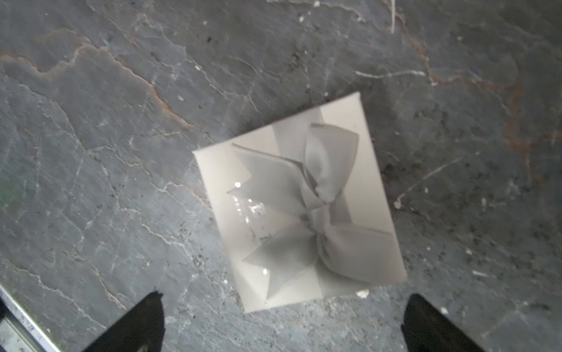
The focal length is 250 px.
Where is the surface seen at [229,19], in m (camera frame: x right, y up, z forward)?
(-0.027, 0.076, 0.128)

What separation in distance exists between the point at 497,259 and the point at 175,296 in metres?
0.183

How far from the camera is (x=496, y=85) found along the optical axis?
0.367 feet

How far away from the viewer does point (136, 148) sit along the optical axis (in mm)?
152

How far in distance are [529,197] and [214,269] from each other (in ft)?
0.557

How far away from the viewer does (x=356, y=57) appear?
121 millimetres

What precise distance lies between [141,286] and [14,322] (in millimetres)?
115

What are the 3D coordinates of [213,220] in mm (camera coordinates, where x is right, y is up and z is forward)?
(-40, -24, 151)

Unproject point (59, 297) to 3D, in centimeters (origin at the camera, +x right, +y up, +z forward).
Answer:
(-15.4, -7.8, 18.4)

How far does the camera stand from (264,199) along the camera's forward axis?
106 millimetres

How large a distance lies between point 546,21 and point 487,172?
6.5cm

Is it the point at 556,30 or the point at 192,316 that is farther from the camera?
the point at 192,316

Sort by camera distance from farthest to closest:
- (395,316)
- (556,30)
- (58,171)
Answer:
(58,171)
(395,316)
(556,30)

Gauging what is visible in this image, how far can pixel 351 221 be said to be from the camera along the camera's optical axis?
10.0 cm

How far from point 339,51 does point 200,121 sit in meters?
0.082

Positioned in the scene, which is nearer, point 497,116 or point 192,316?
point 497,116

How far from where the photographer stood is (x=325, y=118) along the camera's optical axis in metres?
0.097

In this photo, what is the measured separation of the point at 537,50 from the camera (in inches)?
4.19

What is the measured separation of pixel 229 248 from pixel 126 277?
0.100 metres

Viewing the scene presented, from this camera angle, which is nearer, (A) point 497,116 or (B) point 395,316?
(A) point 497,116

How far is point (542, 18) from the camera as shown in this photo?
0.341ft

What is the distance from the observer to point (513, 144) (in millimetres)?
115

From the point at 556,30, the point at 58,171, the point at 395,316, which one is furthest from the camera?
the point at 58,171
